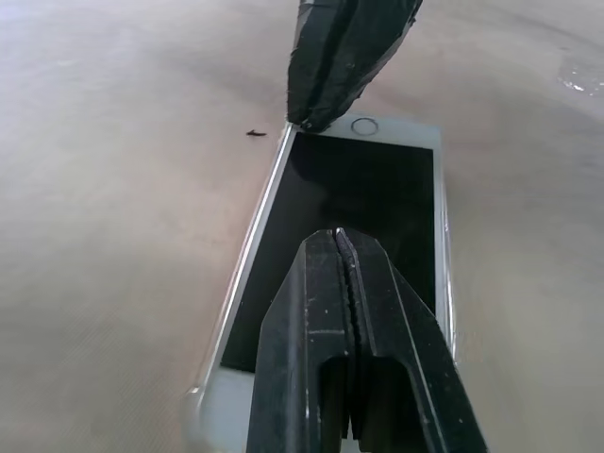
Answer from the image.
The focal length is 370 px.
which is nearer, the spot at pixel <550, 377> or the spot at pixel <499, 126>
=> The spot at pixel <550, 377>.
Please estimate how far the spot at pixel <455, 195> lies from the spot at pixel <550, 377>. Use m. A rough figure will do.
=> 0.06 m.
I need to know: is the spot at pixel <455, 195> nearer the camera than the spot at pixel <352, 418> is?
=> No.
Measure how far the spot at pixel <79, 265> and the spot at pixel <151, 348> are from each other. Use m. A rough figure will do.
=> 0.03 m.
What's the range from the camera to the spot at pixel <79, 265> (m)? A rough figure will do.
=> 0.11 m.
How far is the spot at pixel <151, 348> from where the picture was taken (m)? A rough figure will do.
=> 0.09 m.
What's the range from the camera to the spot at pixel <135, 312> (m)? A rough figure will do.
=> 0.10 m.
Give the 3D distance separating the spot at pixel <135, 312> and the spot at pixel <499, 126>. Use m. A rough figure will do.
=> 0.16 m.
